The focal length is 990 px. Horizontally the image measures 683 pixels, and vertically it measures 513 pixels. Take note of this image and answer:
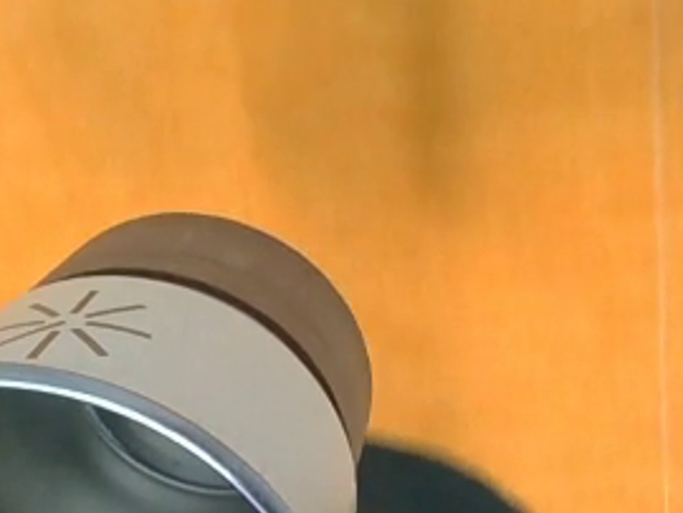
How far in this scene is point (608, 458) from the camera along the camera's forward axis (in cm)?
28.9

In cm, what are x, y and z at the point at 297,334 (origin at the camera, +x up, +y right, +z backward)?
(-1.2, -0.7, -15.3)

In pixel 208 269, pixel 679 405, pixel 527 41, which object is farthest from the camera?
pixel 679 405

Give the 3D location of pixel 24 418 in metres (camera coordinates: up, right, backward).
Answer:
(-0.028, -0.055, -0.171)

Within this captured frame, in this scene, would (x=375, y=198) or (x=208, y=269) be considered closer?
(x=208, y=269)

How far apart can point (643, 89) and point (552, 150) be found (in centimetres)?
2.7

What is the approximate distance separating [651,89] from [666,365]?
7.6cm

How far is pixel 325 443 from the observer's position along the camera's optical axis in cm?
14.1

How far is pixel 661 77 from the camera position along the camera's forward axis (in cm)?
25.1

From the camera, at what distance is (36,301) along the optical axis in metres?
0.14

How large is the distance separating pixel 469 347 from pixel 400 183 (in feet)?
0.17

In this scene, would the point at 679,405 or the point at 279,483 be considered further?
the point at 679,405

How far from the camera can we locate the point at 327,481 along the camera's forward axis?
0.445 feet

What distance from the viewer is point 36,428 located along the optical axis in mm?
173

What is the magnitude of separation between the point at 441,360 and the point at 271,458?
17.2cm

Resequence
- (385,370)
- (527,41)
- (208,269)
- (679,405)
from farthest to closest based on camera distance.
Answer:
1. (385,370)
2. (679,405)
3. (527,41)
4. (208,269)

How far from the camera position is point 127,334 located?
0.13 meters

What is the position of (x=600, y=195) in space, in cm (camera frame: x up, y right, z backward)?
(1.5, 6.8, -26.4)

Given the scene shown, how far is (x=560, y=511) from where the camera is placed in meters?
0.30

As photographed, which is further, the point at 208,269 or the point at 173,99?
the point at 173,99

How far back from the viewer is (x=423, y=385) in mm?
297

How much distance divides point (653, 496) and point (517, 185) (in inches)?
4.06
